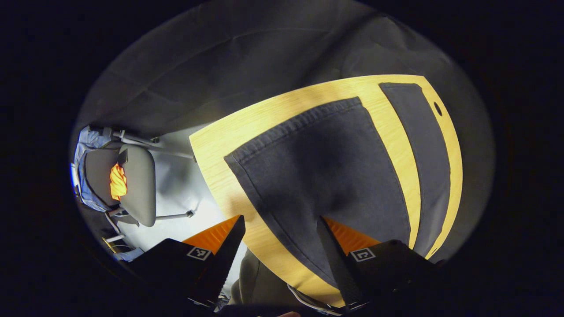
the point at [201, 80] observed depth: 41.2cm
Euclidean the wooden table at [211, 149]–the point at [269, 125]: 7.7cm
measured depth of the wooden table at [211, 149]: 15.4cm
more remote of the point at [191, 215] and the point at [307, 226]: The point at [191, 215]
point-to-point distance the point at [201, 80]–the point at [271, 202]: 59.0cm
the point at [271, 202] depth value: 15.1cm
measured depth of the point at [269, 125]: 16.0cm
the point at [230, 172] depth (from camera): 15.4cm
